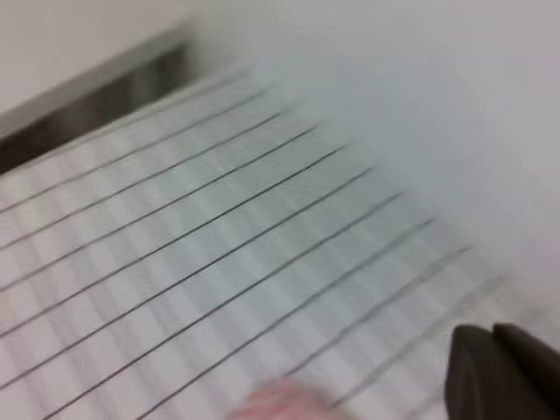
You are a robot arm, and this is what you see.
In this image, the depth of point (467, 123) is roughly 47.0 cm.
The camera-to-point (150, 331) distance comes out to 46.6 cm.
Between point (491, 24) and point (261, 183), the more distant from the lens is point (261, 183).
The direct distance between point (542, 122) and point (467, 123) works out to 6.8 cm.
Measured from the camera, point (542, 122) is 41.4 cm away.
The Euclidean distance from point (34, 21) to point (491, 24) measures 56.4 cm.
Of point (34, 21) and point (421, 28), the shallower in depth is point (421, 28).
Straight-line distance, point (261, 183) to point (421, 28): 21.6 cm.
